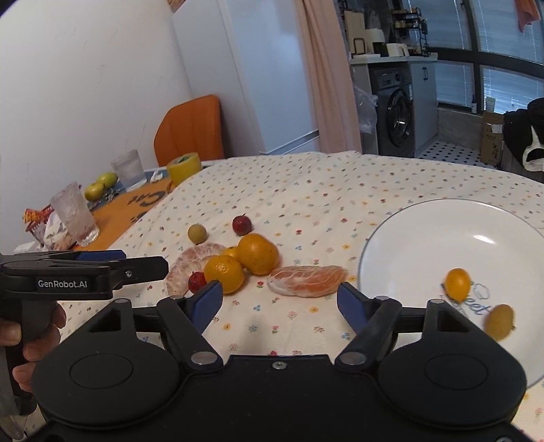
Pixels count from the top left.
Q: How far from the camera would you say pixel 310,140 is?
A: 1158 mm
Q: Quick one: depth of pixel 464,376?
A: 40 mm
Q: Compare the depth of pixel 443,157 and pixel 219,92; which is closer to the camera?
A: pixel 219,92
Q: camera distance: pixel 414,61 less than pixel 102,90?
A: no
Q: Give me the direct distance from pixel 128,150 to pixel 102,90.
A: 366 mm
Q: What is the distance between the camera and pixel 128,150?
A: 1109 mm
